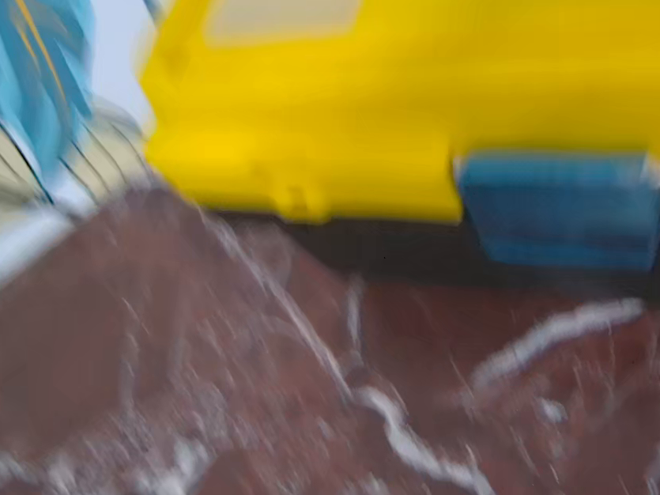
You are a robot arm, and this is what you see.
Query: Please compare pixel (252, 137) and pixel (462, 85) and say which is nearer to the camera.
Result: Pixel (462, 85)
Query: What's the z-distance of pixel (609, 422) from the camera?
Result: Approximately 0.254 metres
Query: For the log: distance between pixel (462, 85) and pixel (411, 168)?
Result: Approximately 0.035 metres
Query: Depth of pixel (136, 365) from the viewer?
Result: Approximately 0.424 metres
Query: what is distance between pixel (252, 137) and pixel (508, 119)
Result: Approximately 0.101 metres
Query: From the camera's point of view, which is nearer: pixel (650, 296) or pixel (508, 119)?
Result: Pixel (508, 119)
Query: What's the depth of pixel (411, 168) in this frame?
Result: Approximately 0.182 metres
